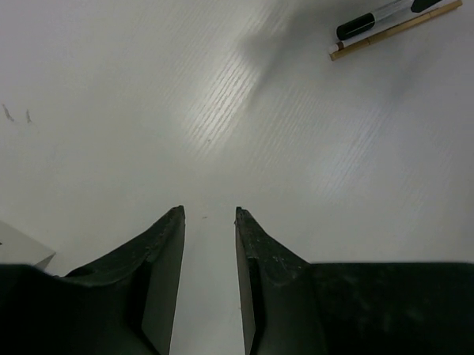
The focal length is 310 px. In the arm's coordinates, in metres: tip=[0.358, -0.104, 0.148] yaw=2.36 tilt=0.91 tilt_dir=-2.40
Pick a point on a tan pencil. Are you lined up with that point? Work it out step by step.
Tan pencil: pixel (452, 6)
Where the gripper would land if lowered vertically: (206, 200)
Gap right in the image ≈ 0.250 m
Gap up in the image ≈ 0.195 m
Image right, in the arm's axes = (cos(yaw), sin(yaw)) = (cos(2.36), sin(2.36)) = (-0.710, 0.704)
Image up, in the arm's axes = (-sin(yaw), cos(yaw)) = (-0.704, -0.710)
Move = gap right × image right + gap up × image up = 0.250 × (-0.710, 0.704) + 0.195 × (-0.704, -0.710) = (-0.315, 0.038) m
Target = tip + move = (0.358, -0.104) + (-0.315, 0.038) = (0.043, -0.066) m
Length of the move = √((-0.315)² + 0.038²) = 0.317 m
Lined up (within 0.02 m)? 0.317 ≥ 0.02, so no
